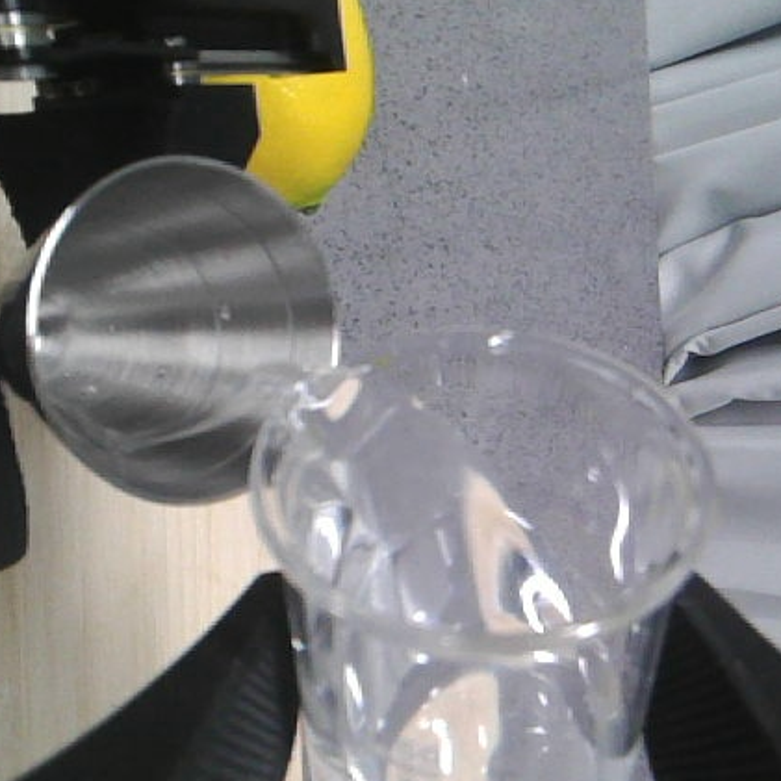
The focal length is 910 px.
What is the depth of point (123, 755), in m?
0.07
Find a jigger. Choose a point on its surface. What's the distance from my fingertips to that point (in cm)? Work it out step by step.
Where the fingertips would meet: at (490, 637), depth ~ 11.7 cm
Jigger: at (175, 299), depth ~ 13.2 cm
Forward = object depth - fingertip depth = 13.2 - 11.7 = 1.5 cm
Right of the fingertips ~ -4.6 cm
Down from the fingertips ~ -4.5 cm
Total distance = sqrt(forward**2 + right**2 + down**2) = sqrt(1.5**2 + (-4.6)**2 + (-4.5)**2) = 6.6 cm
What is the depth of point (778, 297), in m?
0.53
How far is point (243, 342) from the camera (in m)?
0.14
